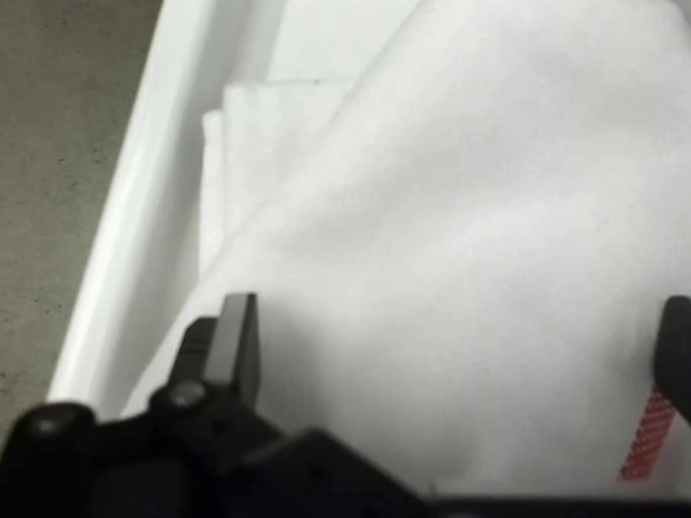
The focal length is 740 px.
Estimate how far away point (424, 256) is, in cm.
16.0
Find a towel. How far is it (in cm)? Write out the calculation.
Location: (509, 195)
Endpoints: (308, 142), (651, 342)
Size in pixels = √((651 − 308)² + (342 − 142)²) = 397 px
Physical size ≈ 8.6 cm
Depth = focal length × physical size ÷ size in pixels = 740 × 8.6 ÷ 397 = 16.0 cm
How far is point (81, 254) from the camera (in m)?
0.981
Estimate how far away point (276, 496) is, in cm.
8.9
